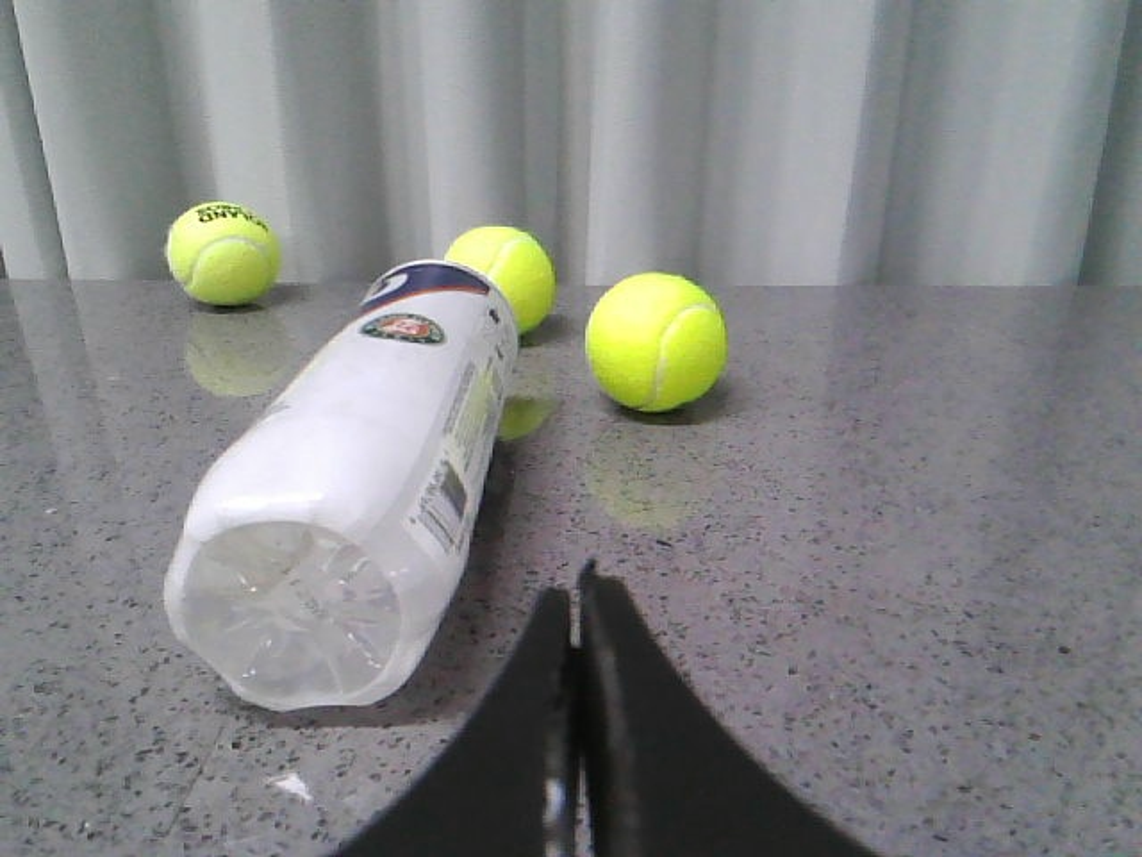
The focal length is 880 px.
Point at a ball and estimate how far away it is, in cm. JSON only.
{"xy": [655, 340], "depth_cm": 39.1}
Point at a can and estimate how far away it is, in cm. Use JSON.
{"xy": [366, 482], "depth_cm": 21.9}
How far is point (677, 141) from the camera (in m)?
0.620
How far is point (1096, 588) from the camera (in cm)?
29.6
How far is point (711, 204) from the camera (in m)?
0.651
